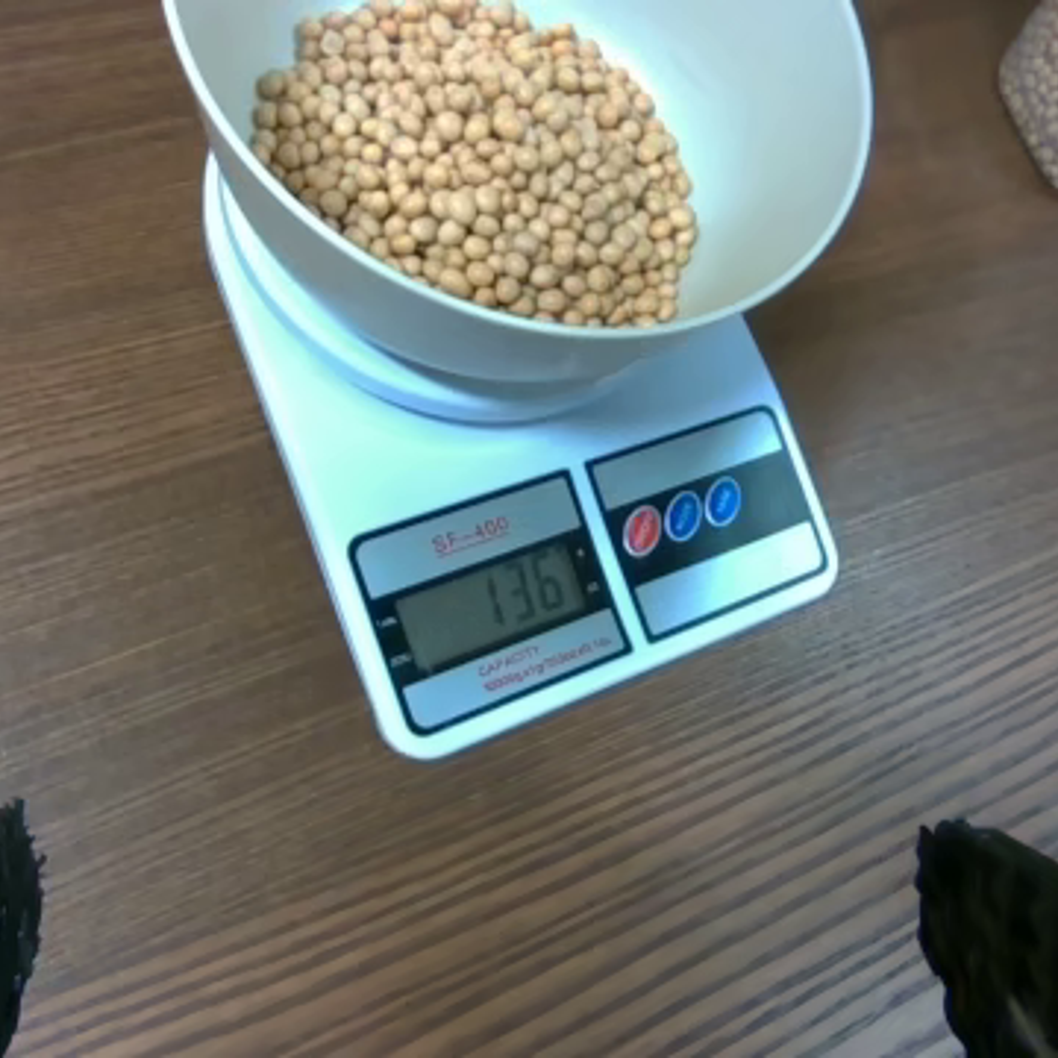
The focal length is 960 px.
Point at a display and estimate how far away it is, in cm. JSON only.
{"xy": [515, 598], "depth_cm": 26.3}
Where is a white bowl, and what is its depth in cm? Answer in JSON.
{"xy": [750, 69], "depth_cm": 26.3}
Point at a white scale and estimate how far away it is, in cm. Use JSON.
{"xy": [562, 530], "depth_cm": 27.0}
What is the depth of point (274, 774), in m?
0.253
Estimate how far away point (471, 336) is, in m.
0.198
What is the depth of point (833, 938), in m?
0.280
